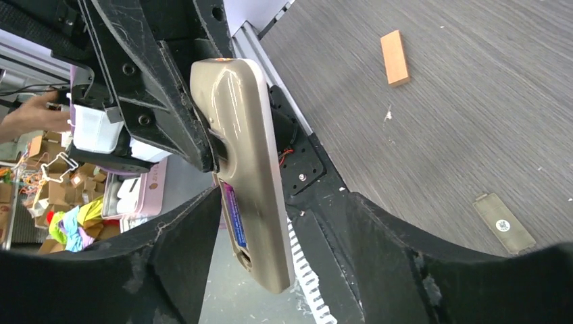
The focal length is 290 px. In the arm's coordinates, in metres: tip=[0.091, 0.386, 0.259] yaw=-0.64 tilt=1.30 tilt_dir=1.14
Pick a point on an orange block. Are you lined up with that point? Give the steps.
Orange block: pixel (390, 40)
Going straight down, the gripper lands at: (282, 195)
Error right in the picture ≈ 0.009 m
Error up in the picture ≈ 0.255 m
Picture right, in the arm's axes = (cos(yaw), sin(yaw)) = (cos(-0.64), sin(-0.64)) = (0.802, -0.597)
Picture up, in the arm's axes = (-sin(yaw), cos(yaw)) = (0.597, 0.802)
Move = error right × picture right + error up × picture up = 0.009 × (0.802, -0.597) + 0.255 × (0.597, 0.802) = (0.159, 0.199) m
Goal = tip + move = (0.091, 0.386) + (0.159, 0.199) = (0.250, 0.585) m
Distance to move = √(0.159² + 0.199²) = 0.255 m
Lined up (within 0.02 m)? 0.255 ≥ 0.02, so no
